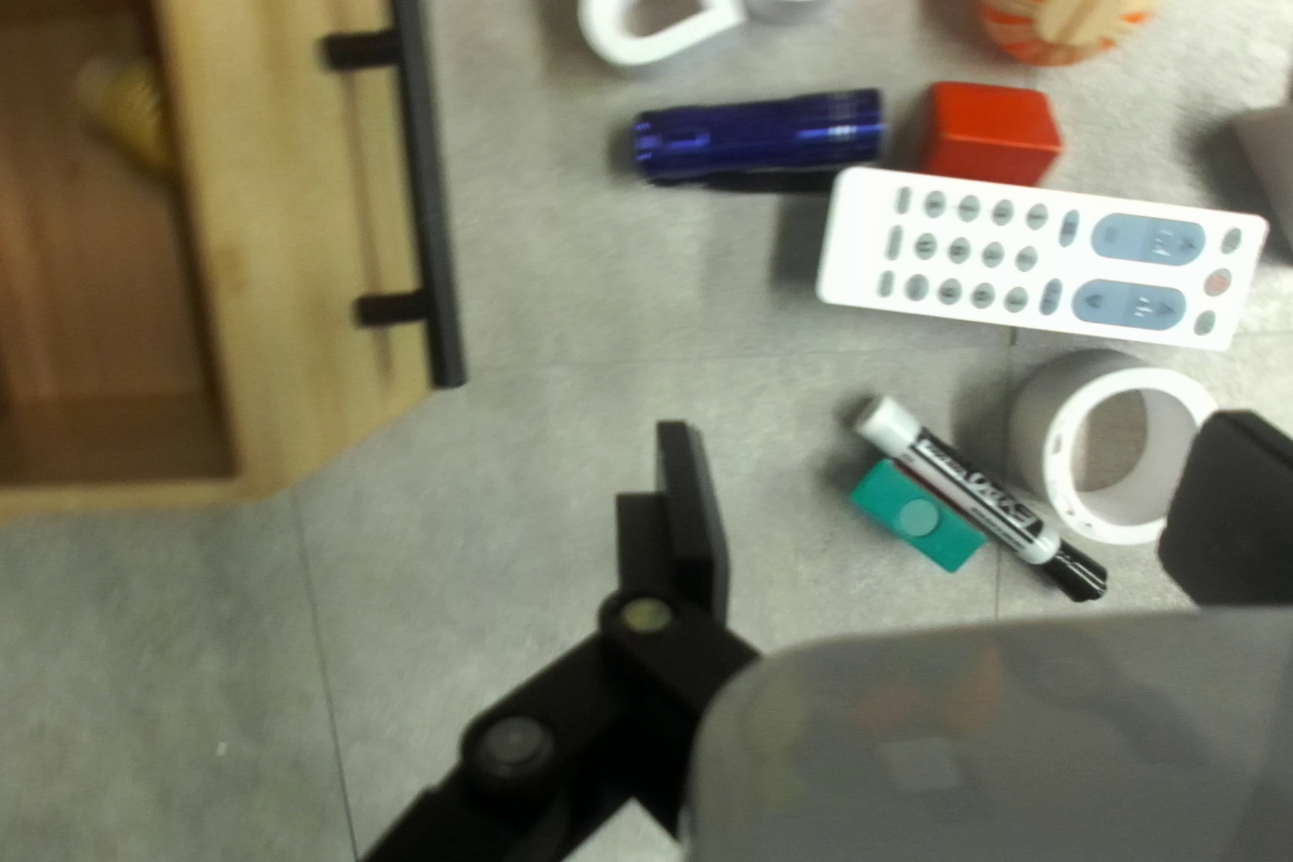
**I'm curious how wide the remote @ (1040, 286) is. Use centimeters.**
4.8 centimeters

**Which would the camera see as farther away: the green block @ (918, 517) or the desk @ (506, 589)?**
the desk

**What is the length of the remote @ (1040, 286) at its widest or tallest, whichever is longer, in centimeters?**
15.2 centimeters

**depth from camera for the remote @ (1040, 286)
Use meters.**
0.309 meters

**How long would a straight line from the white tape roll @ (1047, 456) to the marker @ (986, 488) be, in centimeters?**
3.1 centimeters

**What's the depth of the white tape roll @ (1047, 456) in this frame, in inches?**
12.5 inches

